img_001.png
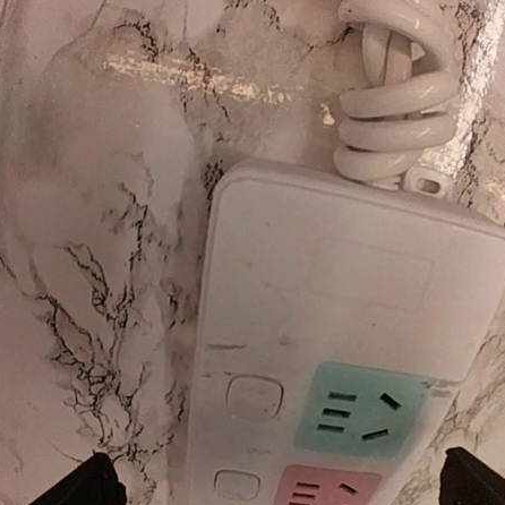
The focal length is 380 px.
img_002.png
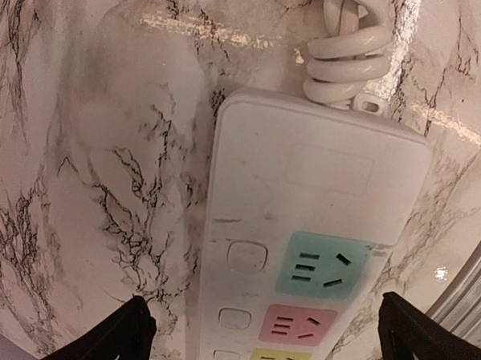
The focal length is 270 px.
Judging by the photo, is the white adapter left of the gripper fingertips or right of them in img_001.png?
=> right
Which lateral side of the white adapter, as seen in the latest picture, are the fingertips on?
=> left
